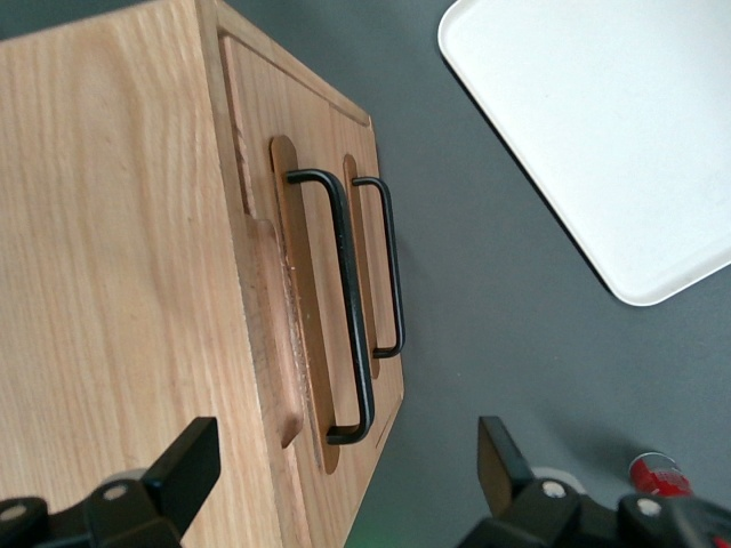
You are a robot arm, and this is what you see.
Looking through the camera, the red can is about 46.6 cm away.
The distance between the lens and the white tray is 44.5 cm.
